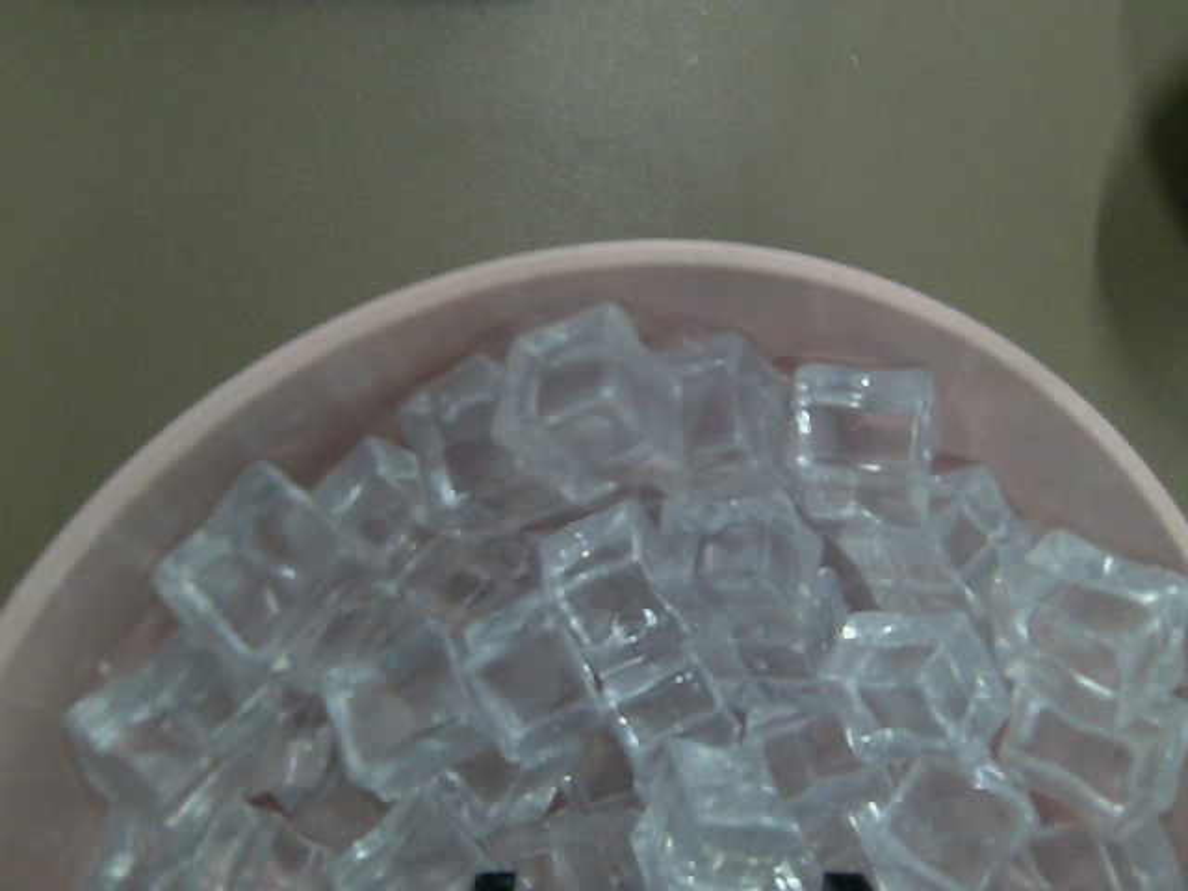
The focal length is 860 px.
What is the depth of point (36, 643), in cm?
10.2
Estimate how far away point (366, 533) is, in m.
0.141
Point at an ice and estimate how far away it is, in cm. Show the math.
Location: (914, 682)
Endpoints: (823, 687), (1003, 687)
Size in pixels = 1003 - 823 = 180 px
Real size ≈ 3.1 cm
Depth = focal length * real size / size in pixels = 860 * 3.1 / 180 = 14.8 cm
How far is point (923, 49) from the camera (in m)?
0.239
